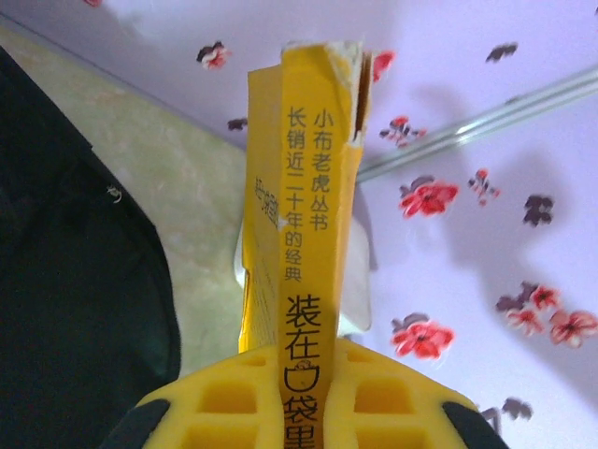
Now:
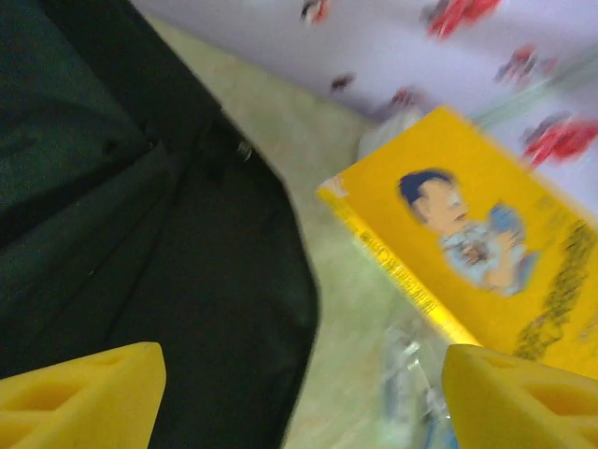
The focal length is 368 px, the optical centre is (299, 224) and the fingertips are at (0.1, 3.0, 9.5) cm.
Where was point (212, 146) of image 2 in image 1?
[77, 187]
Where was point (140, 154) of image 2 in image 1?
out of view
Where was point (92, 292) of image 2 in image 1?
out of view
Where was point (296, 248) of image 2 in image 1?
[161, 298]
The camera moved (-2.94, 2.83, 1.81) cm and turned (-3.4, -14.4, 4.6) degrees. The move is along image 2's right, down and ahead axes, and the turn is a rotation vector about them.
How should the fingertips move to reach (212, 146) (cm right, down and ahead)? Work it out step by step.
Match in image 1: (77, 187)
Lens distortion: small
Corrected for the turn = (77, 187) rotated by (3.4, 14.4, -4.6) degrees = (185, 183)
Parallax in y = 183 - 146 = 37 px
Pixels from centre = 183 - 224 = -41 px
Depth = (focal length × move down - pixels from centre × move ahead) / parallax = (368 × 2.83 - (-41) × 1.81) / 37 = (1041.44 - (-74.21)) / 37 = 1115.65 / 37 = 30.2 cm
Right of the camera = (x - centre x) × depth / focal length = (212 - 299) × 30.2 / 368 = -7.1 cm
Down from the camera = (y - centre y) × depth / focal length = (146 - 224) × 30.2 / 368 = -6.4 cm
From the fingertips = (right, down, depth) - fingertips = (-7.1, -6.4, 30.2) - (0.1, 3.0, 9.5) = (-7.2, -9.4, 20.7) cm
Would closing now pinch that exact spot? no
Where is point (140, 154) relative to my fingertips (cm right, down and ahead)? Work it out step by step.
Match in image 1: out of view, so can't triangulate
Depth by eye ≈ 22.3 cm
Right of the camera = (x - centre x) × depth / focal length = (140 - 299) × 22.3 / 368 = -9.6 cm
Down from the camera = (y - centre y) × depth / focal length = (154 - 224) × 22.3 / 368 = -4.2 cm
From the fingertips = (right, down, depth) - fingertips = (-9.6, -4.2, 22.3) - (0.1, 3.0, 9.5) = (-9.7, -7.2, 12.8) cm
Would closing now pinch that exact spot? no
